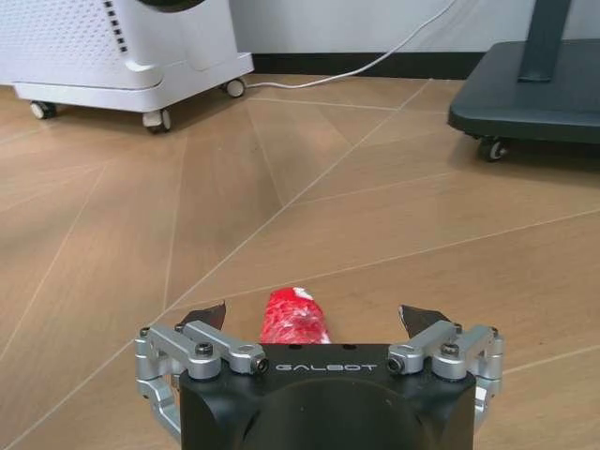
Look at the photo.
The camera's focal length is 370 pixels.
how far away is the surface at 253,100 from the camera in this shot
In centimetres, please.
about 89.0 cm
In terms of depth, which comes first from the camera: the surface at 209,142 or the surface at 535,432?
the surface at 535,432
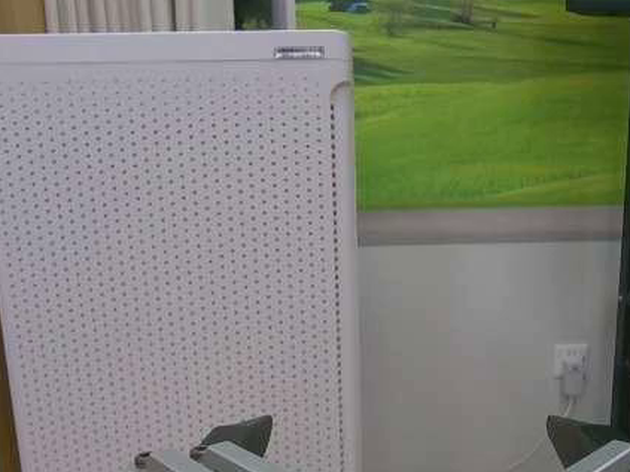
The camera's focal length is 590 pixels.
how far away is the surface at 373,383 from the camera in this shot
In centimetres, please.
about 142.3 cm
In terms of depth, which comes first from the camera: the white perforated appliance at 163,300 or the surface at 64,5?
the white perforated appliance at 163,300
